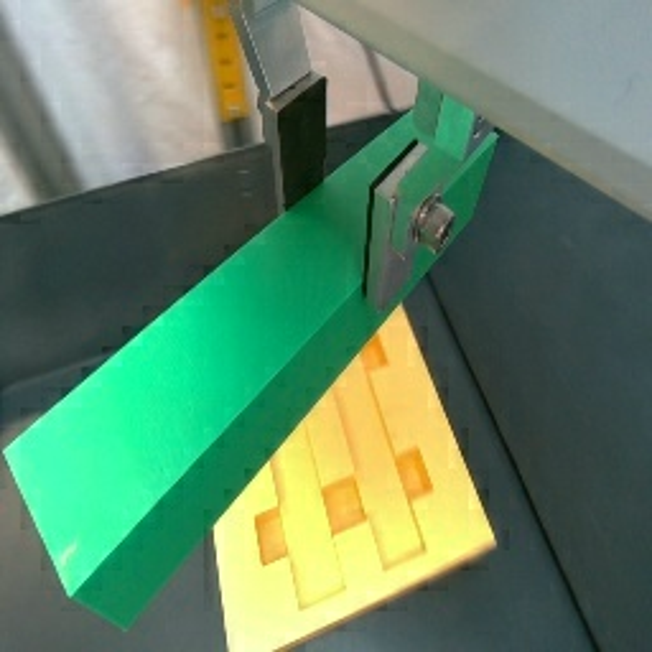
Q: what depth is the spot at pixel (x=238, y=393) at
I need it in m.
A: 0.120 metres
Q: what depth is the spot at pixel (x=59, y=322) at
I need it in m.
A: 0.436 metres
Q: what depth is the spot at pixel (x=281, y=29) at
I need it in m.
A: 0.131 metres
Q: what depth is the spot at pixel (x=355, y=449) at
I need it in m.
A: 0.380 metres
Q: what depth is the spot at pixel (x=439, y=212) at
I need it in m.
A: 0.116 metres
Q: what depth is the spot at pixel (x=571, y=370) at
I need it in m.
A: 0.382 metres
